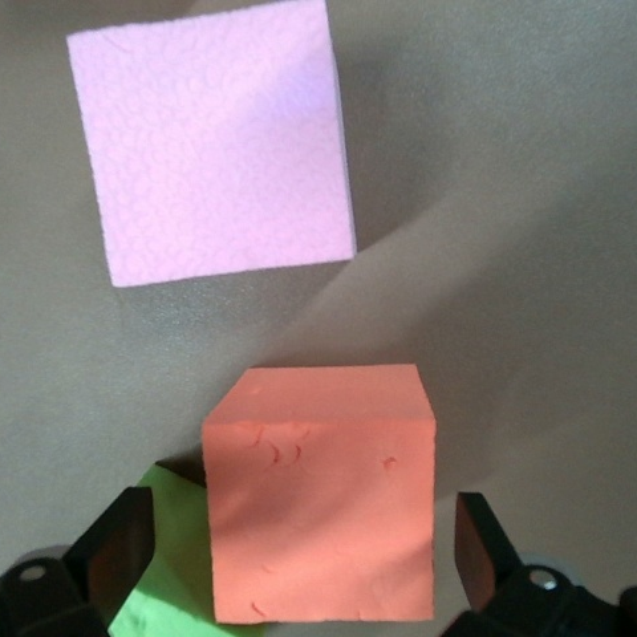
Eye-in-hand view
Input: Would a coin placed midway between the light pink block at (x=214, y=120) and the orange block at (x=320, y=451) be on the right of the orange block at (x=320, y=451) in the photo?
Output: No
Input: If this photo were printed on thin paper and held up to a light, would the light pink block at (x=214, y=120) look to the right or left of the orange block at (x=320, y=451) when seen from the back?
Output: Right
